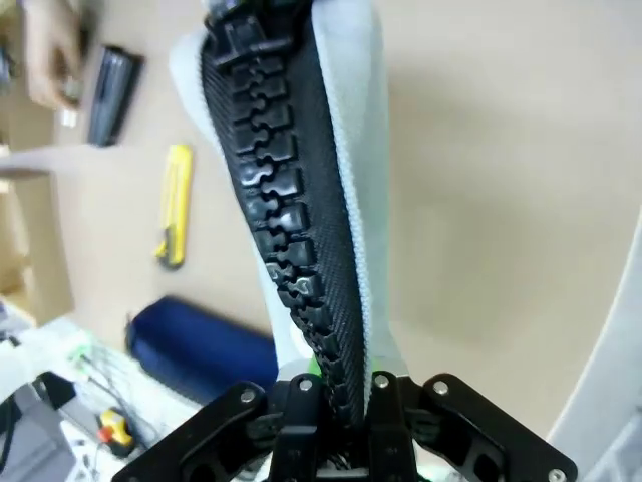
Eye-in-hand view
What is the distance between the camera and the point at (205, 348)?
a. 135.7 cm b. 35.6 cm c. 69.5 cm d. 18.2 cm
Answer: b
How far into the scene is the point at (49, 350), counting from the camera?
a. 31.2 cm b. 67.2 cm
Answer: b
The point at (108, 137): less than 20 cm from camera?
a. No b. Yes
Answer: a
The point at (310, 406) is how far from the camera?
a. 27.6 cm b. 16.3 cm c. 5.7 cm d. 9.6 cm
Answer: d
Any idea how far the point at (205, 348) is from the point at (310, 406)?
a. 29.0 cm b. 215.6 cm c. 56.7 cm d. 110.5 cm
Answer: a
